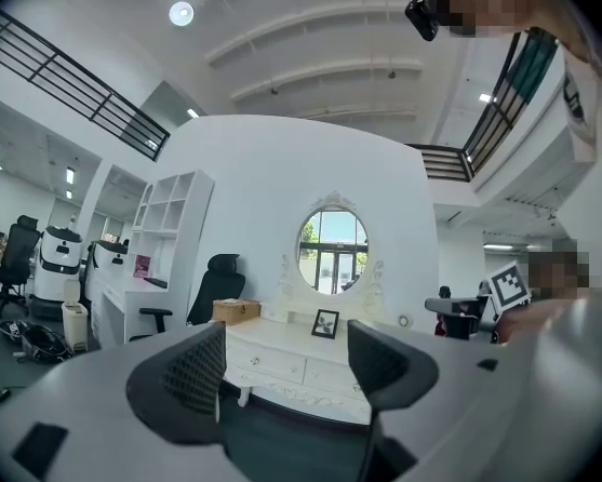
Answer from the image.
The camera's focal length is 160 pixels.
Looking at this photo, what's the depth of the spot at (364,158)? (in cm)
112.8 cm

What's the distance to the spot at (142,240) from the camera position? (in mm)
1340 mm

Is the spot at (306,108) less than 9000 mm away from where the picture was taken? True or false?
True

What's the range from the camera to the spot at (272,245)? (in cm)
117.9 cm

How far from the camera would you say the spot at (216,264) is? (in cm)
113.9 cm

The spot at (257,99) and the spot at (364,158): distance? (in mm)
4816 mm

